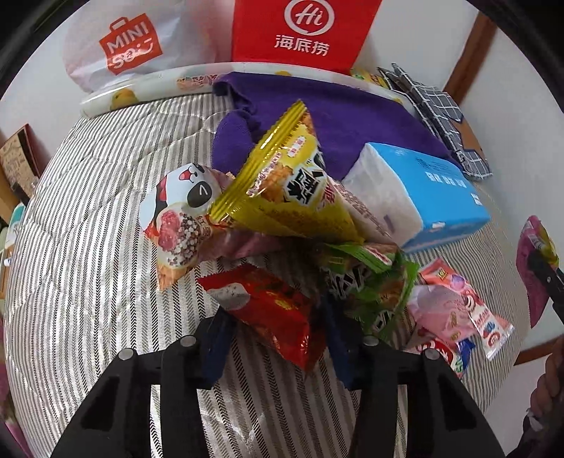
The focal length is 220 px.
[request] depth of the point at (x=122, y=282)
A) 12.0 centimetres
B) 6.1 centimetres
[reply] A)
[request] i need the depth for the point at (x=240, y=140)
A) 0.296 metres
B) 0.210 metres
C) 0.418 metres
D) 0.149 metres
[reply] D)
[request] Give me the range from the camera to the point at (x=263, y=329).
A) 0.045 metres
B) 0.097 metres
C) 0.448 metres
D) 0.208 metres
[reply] B)
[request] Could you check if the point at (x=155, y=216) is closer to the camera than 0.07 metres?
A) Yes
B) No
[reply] B)
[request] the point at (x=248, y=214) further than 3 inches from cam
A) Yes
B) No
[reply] A)
